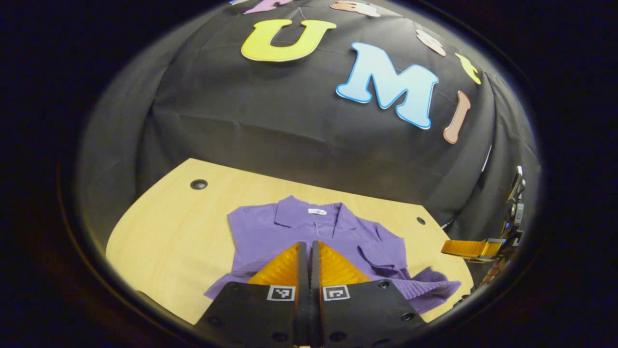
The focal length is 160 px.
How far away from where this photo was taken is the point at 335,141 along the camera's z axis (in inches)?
20.26

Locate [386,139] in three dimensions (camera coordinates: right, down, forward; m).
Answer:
(0.293, -0.161, 0.510)

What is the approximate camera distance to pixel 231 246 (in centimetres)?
27.1

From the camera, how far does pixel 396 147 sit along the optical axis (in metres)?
0.516

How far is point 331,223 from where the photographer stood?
0.412 m

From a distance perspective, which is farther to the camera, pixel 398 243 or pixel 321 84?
pixel 321 84

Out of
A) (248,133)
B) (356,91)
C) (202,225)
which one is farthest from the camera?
(248,133)

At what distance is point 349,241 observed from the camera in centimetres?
35.0

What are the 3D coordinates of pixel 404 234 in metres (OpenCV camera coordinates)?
(0.334, 0.225, 0.431)

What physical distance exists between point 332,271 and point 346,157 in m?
0.496

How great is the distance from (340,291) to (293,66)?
0.621 metres

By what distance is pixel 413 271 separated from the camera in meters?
0.278

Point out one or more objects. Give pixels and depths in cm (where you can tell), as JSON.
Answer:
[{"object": "wooden table", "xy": [163, 231]}, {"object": "purple collared shirt", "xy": [314, 231], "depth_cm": 36.6}]

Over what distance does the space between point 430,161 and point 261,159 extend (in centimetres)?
68.8

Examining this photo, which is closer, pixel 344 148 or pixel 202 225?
pixel 202 225

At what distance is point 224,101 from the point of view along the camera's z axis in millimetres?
458

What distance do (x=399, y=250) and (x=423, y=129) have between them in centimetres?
49.9

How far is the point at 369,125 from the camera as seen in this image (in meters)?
0.481
